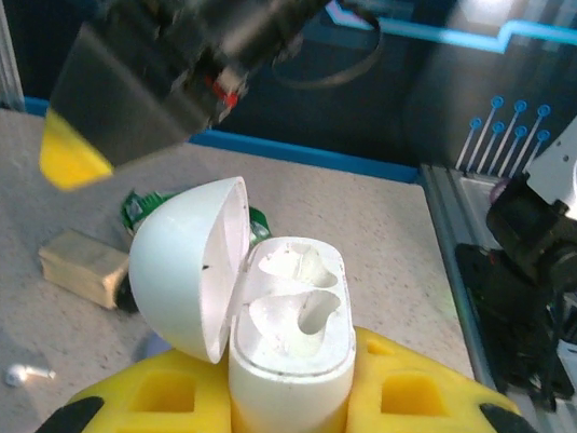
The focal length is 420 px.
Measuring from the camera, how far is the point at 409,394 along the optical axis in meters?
0.070

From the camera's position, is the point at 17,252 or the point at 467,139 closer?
the point at 17,252

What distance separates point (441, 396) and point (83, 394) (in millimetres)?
54

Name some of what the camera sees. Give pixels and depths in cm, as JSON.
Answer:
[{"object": "white charging case", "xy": [292, 349], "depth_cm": 6.2}]

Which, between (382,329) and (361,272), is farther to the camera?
(361,272)

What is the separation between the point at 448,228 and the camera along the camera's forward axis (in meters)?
0.570

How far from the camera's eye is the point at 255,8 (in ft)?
0.648

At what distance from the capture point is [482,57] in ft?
1.984

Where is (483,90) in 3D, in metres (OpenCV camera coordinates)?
(0.297, -0.192, 0.631)

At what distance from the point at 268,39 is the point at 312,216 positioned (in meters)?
0.356

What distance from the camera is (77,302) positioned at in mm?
390

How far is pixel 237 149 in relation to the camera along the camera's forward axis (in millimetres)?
717

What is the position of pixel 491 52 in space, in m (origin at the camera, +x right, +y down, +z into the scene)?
(0.294, -0.238, 0.599)

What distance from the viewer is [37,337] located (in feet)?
1.171

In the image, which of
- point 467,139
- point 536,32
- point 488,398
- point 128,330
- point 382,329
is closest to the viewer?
point 488,398

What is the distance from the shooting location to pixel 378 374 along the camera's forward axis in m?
0.069

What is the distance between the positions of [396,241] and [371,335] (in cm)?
46.7

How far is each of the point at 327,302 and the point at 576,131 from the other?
0.365 meters
